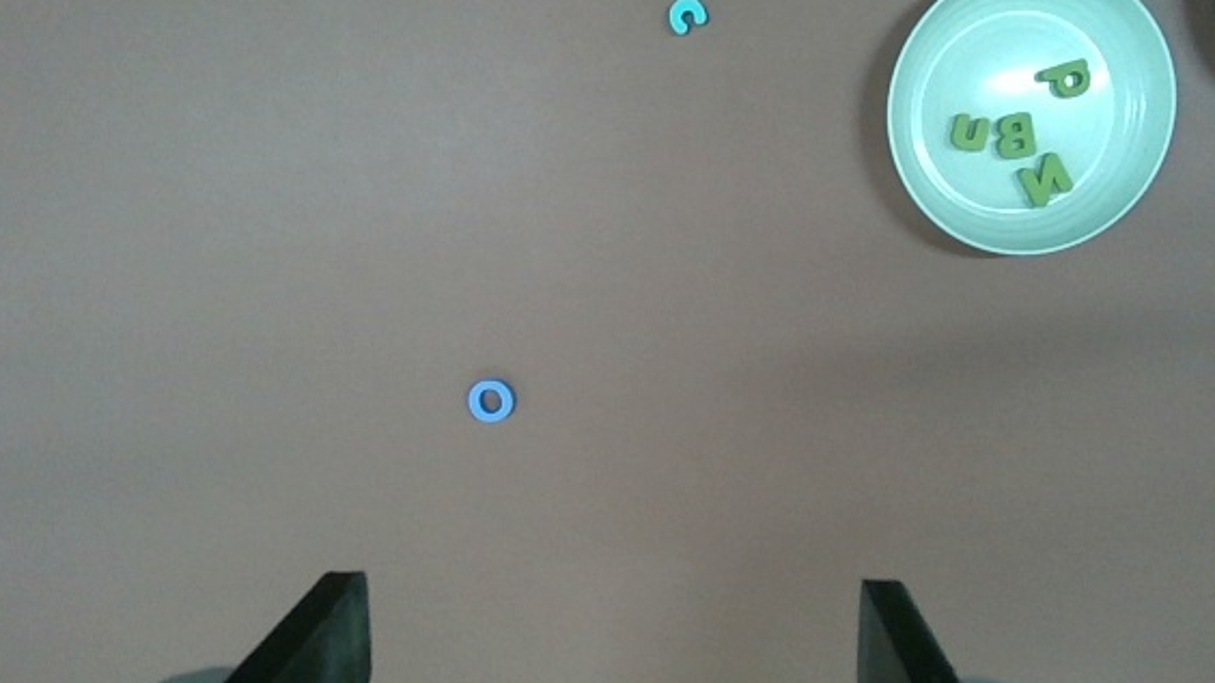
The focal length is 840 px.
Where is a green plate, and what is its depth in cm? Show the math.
Position in the image: (1032, 100)
Edges: (888, 106), (1175, 106)
Span in the image = 1175 - 888 = 287 px
Physical span: about 19.6 cm
Depth = focal length * physical span / span in the image = 840 * 19.6 / 287 = 57.4 cm
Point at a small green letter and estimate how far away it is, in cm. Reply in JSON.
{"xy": [1052, 177], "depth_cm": 58.8}
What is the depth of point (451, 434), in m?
0.63
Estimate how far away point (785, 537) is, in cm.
64.2
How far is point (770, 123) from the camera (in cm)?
59.3
